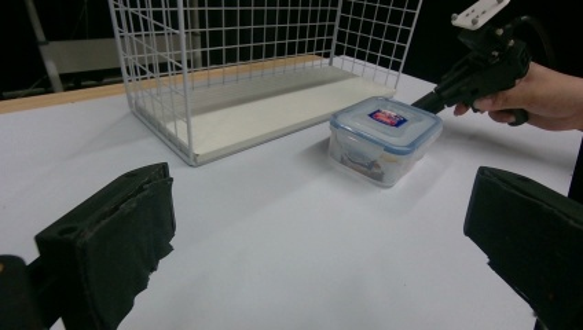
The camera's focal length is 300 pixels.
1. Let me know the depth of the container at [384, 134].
about 292 mm
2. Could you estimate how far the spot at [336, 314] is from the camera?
about 188 mm
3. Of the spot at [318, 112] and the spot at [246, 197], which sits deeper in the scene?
the spot at [318, 112]
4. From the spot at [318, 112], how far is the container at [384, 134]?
about 142 mm
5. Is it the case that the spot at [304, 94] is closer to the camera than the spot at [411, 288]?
no
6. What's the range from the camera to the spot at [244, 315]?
about 181 mm
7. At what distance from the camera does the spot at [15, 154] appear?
about 288 mm
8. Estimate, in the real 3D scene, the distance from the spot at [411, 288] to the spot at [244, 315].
about 117 mm
